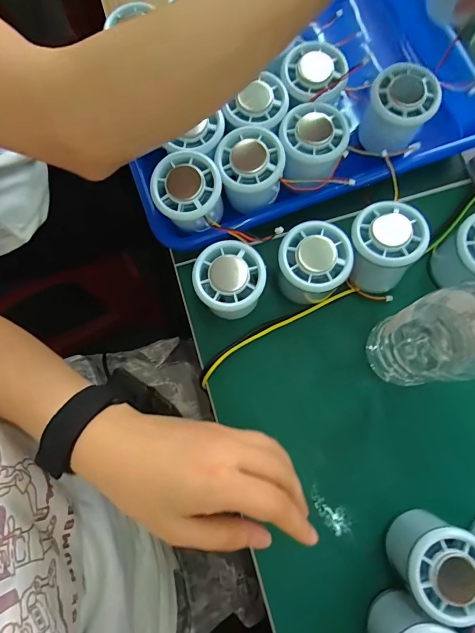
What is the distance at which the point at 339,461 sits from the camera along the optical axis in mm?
322

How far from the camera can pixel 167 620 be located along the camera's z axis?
42.3cm

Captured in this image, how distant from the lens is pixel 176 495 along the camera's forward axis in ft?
0.739

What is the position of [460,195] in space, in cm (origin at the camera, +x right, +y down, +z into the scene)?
(21.4, -11.6, 36.8)

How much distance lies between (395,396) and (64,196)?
598 millimetres

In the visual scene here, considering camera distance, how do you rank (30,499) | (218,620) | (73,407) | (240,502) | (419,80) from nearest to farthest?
1. (240,502)
2. (73,407)
3. (30,499)
4. (419,80)
5. (218,620)

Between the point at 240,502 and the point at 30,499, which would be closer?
the point at 240,502

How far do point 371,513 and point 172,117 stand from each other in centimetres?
33.1

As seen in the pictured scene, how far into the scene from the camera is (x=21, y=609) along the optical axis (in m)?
0.233

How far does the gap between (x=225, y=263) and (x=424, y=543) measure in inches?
9.53

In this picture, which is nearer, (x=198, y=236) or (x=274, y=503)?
(x=274, y=503)

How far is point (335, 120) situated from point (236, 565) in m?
0.494

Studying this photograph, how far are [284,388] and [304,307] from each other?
0.074 meters

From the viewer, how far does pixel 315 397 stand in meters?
0.333

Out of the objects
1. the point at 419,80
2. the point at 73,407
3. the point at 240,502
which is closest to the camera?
the point at 240,502

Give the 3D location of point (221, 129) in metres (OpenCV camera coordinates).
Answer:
(-0.013, -0.158, 0.324)

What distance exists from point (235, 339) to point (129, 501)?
15.5 cm

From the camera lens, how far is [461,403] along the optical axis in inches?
13.00

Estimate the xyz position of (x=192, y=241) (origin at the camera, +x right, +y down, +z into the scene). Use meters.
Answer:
(-0.039, -0.066, 0.333)

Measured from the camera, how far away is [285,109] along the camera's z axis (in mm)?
323

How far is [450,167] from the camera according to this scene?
0.368 m

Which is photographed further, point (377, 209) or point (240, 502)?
point (377, 209)

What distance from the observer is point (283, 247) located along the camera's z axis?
301 mm
